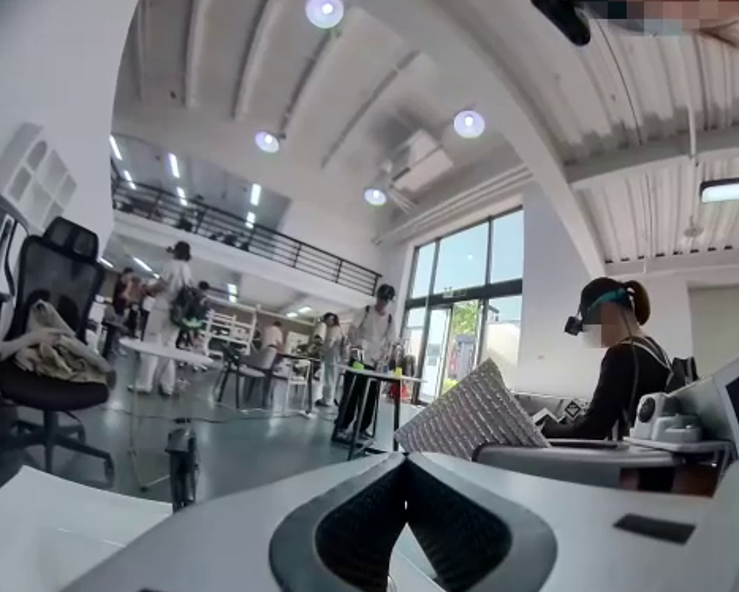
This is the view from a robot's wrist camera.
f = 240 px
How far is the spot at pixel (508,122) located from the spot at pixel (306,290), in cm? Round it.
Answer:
My estimate is 569 centimetres.
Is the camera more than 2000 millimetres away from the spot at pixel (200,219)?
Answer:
yes
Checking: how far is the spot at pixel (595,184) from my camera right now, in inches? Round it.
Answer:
50 inches or so.
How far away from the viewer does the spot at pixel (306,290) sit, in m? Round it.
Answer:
Estimated at 6.21 metres.
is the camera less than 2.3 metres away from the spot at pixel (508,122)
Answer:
yes
